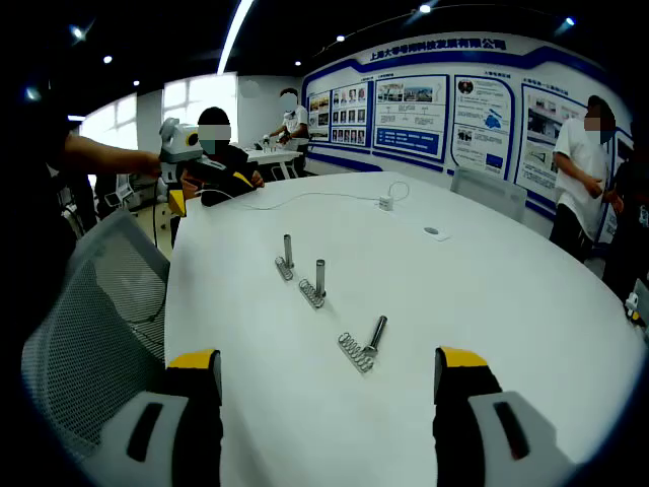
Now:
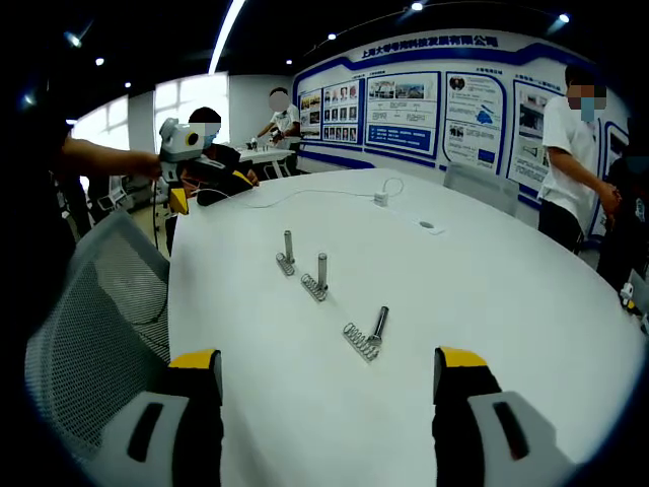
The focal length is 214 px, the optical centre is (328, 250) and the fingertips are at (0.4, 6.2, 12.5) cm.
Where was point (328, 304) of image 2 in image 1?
[325, 311]
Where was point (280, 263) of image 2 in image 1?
[279, 267]
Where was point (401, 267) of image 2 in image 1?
[402, 274]
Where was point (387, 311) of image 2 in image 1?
[385, 321]
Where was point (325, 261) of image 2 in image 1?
[323, 267]
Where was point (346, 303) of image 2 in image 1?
[343, 310]
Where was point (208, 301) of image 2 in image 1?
[205, 304]
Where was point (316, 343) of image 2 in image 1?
[311, 351]
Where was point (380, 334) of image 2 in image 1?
[377, 344]
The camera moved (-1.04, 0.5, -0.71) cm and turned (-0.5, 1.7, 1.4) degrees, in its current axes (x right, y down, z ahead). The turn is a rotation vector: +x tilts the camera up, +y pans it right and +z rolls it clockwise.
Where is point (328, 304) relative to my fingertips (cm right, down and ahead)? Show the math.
Match in image 1: (325, 311)
Lens distortion: small
Without the rotation = (325, 311) rotated by (0.5, -1.7, -1.4) degrees = (320, 309)
Parallax in x = 320 − 328 = -8 px, too small to triangulate
Depth ≈ 28.5 cm
Right of the camera ≈ 0.0 cm
Down from the camera ≈ 7.4 cm
From the fingertips = (right, down, depth) − fingertips = (0.0, 7.4, 28.5) − (0.4, 6.2, 12.5) = (-0.4, 1.2, 16.0) cm
Between the fingers? no
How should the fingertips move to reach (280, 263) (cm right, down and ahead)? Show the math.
Match in image 1: (279, 267)
Lens distortion: small
Without the rotation = (279, 267) rotated by (0.5, -1.7, -1.4) degrees = (273, 267)
Parallax in x = 273 − 280 = -7 px, too small to triangulate
Depth ≈ 35.6 cm
Right of the camera = (x − centre x) × depth / focal length = (280 − 328) × 35.6 / 214 = -8.0 cm
Down from the camera = (y − centre y) × depth / focal length = (263 − 250) × 35.6 / 214 = 2.2 cm
From the fingertips = (right, down, depth) − fingertips = (-8.0, 2.2, 35.6) − (0.4, 6.2, 12.5) = (-8.4, -4.0, 23.1) cm
Between the fingers? no
